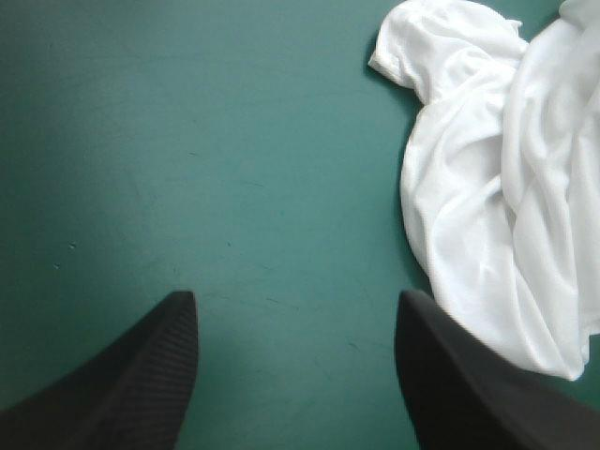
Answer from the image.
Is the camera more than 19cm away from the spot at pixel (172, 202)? Yes.
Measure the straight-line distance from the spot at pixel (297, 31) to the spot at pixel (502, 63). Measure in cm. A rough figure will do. About 17cm.
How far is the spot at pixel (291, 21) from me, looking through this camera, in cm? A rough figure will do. About 35cm.
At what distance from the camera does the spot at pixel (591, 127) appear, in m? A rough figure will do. About 0.32m.
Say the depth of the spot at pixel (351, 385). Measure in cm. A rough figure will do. About 29cm.
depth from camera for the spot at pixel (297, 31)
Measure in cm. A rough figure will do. About 35cm.
